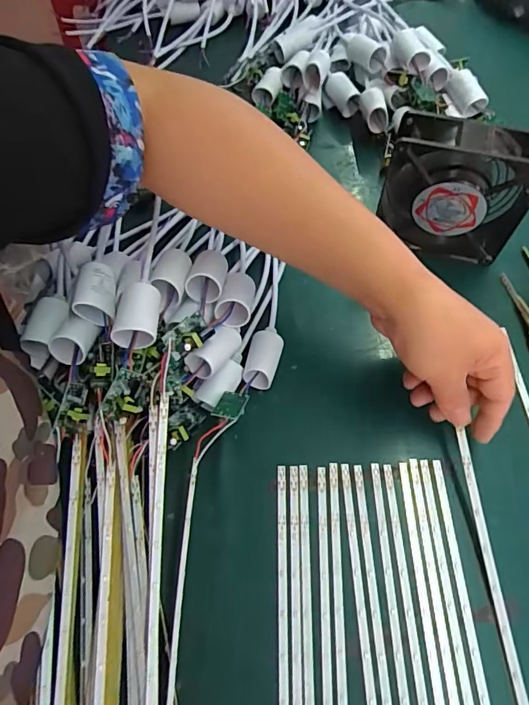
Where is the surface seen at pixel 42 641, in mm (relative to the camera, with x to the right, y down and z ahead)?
(-138, 180, 280)

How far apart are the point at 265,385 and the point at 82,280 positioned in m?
0.165

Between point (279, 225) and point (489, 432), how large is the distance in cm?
22.0

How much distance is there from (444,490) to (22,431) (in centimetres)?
30.3

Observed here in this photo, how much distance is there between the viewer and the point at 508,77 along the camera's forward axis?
681 mm

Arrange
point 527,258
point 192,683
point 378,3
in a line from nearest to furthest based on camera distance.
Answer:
point 192,683
point 527,258
point 378,3

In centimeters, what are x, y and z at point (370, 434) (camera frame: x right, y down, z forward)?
(8.7, 6.8, 37.0)

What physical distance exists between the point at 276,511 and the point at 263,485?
0.072ft

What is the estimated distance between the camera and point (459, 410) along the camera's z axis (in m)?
0.330

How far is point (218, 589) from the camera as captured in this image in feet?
1.067

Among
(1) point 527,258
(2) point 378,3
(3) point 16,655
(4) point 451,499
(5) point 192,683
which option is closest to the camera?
(3) point 16,655

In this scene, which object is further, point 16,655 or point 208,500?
point 208,500

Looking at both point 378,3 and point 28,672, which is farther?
point 378,3

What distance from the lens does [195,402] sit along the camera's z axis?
0.378 meters

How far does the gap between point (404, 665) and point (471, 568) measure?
0.263ft

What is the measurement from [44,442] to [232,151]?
0.761 ft

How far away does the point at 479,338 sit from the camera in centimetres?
29.3

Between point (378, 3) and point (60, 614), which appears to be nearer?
point (60, 614)

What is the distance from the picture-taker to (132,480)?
32.1cm

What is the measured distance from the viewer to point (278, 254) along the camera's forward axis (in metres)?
0.348

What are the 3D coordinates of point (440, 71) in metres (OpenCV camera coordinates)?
(0.200, -0.321, 0.514)

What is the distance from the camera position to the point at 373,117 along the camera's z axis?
0.500 m

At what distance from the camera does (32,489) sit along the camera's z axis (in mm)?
293
